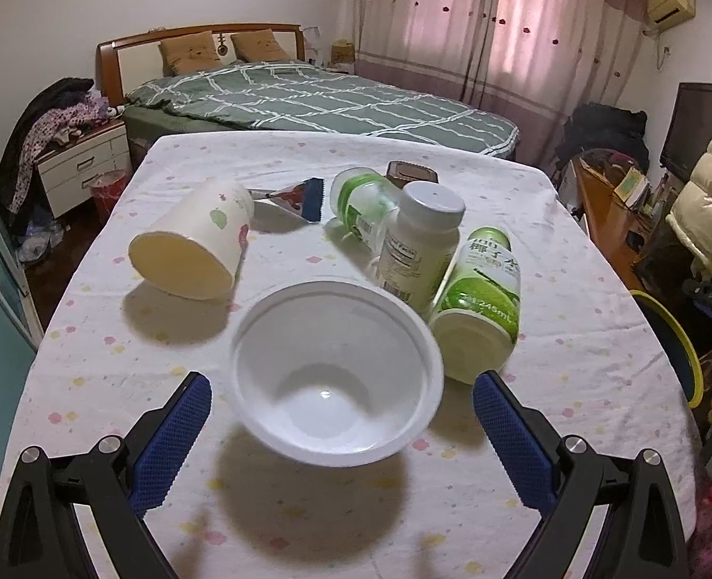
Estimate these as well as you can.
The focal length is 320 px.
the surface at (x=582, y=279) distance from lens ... 29.9 cm
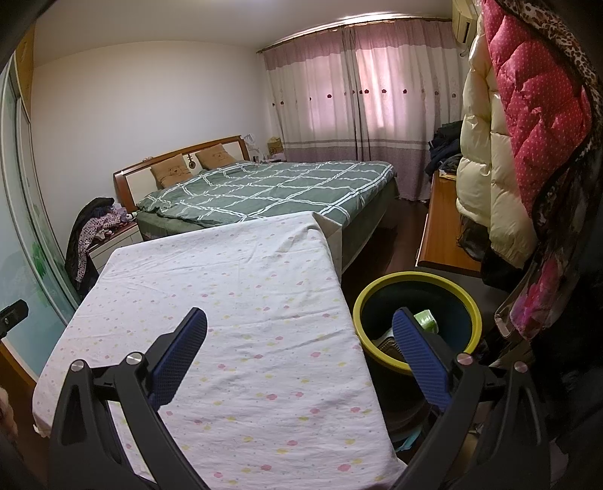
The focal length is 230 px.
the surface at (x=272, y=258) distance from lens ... 45.7 cm
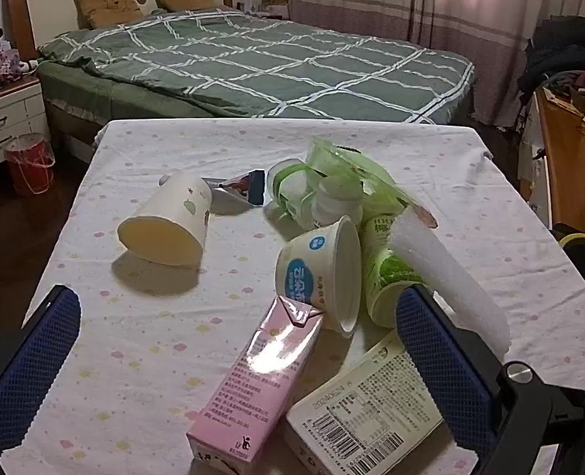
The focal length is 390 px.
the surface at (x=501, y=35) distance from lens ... 236.0 cm
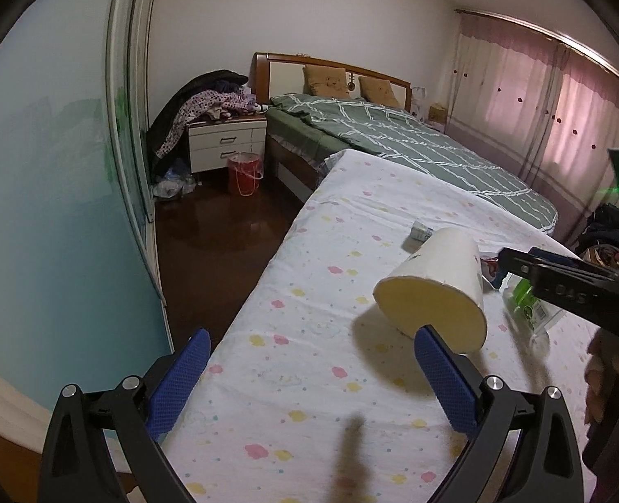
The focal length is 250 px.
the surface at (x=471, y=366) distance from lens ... 7.1 cm
